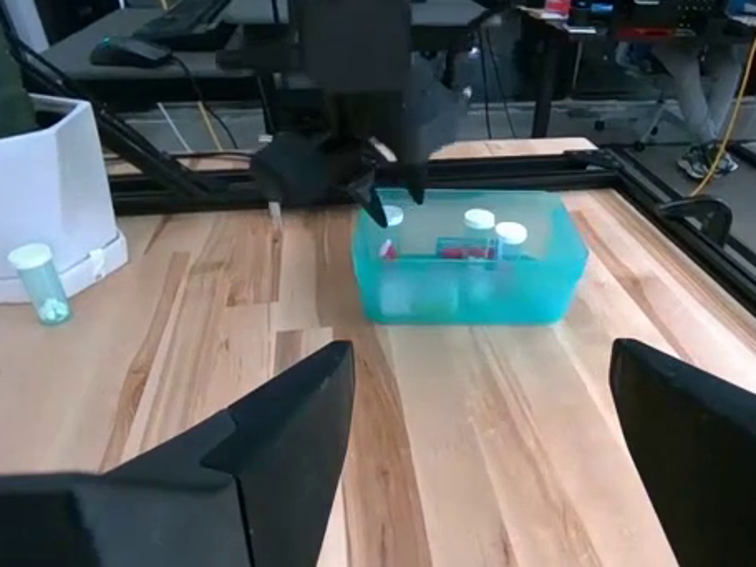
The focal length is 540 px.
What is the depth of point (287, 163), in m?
0.342
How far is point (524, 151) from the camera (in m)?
0.750
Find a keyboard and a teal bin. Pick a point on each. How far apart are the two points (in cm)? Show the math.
Keyboard: pixel (186, 29), depth ≈ 95.8 cm
Teal bin: pixel (448, 271), depth ≈ 40.6 cm
Offset in the image plane ≈ 63.6 cm
Depth offset = 95.8 - 40.6 = 55.2 cm
Straight-line distance = √(offset in the image plane² + depth offset²) = √(63.6² + 55.2²) = 84.2 cm
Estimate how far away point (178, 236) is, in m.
0.531
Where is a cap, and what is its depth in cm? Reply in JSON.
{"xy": [511, 232], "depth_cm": 43.8}
